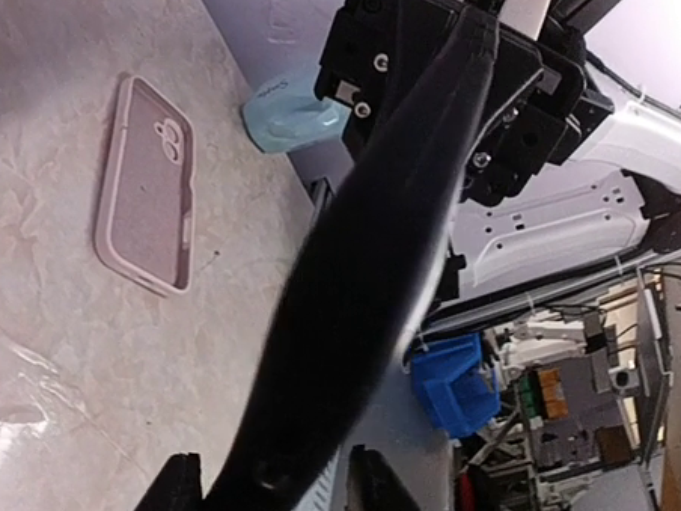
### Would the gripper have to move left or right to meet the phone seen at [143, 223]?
Left, as far as I can tell.

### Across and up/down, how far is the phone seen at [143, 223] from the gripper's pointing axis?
You'd move 7.9 cm left and 6.6 cm down.

